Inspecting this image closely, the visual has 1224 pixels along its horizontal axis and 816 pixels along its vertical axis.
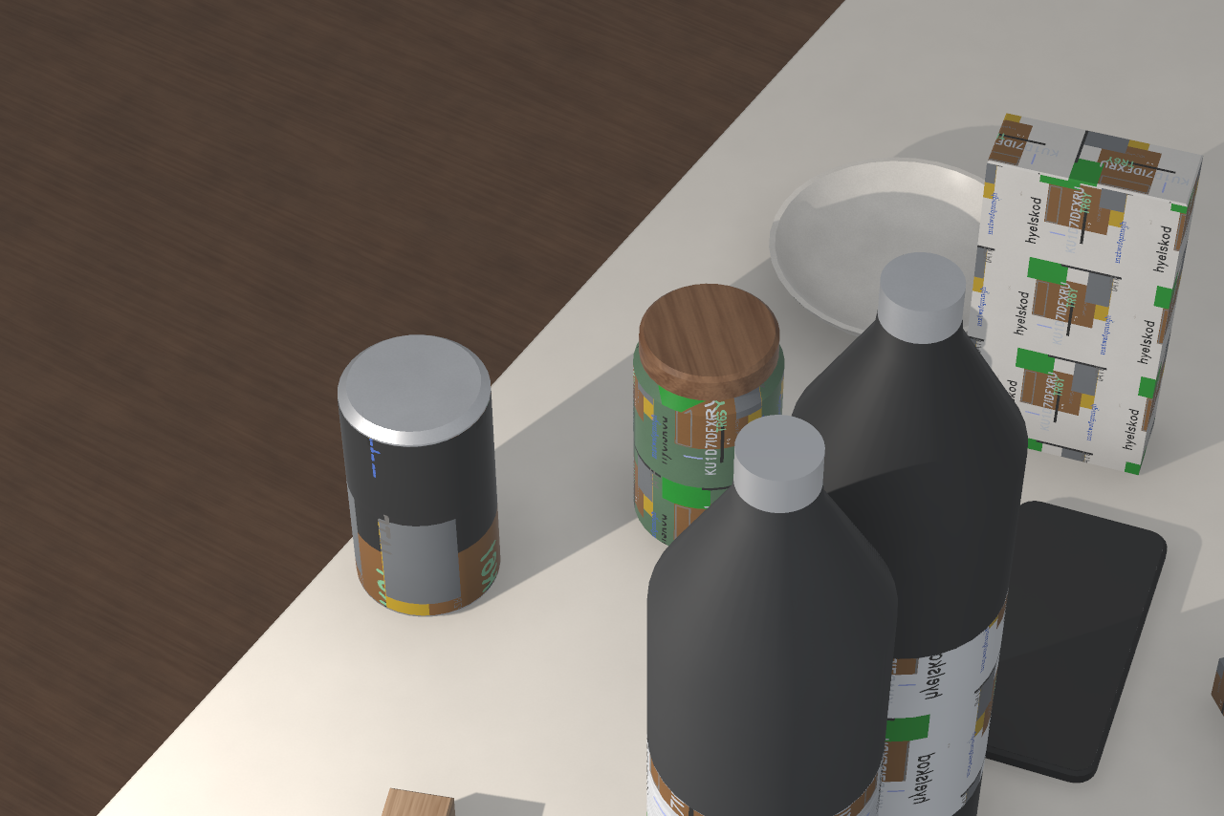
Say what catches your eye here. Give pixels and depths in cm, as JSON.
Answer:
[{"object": "box", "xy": [1081, 283], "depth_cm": 130.3}, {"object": "bottle", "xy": [769, 646], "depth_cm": 99.0}]

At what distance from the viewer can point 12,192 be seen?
2870 mm

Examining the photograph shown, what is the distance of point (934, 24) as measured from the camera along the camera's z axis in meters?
1.61

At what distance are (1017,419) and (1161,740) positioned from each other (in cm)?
25.9

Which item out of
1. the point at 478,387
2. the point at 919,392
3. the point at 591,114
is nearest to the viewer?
the point at 919,392

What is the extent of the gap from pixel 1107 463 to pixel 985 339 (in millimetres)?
90

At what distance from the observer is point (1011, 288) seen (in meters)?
1.32

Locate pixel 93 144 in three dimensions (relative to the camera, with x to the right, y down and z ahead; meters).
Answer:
(-0.518, -0.263, 2.918)

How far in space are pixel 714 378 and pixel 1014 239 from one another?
153mm

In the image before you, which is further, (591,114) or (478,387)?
(591,114)

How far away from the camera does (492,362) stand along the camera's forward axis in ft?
8.87

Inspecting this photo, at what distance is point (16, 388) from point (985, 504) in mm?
1769

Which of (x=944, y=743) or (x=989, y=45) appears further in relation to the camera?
(x=989, y=45)

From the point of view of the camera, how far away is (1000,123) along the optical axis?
1551 millimetres

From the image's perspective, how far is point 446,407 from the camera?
124.3cm

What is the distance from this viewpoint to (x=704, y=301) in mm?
1292

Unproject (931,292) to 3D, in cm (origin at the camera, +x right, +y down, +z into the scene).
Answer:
(11.1, -4.0, 101.9)

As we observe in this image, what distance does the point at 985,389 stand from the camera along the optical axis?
1049 mm
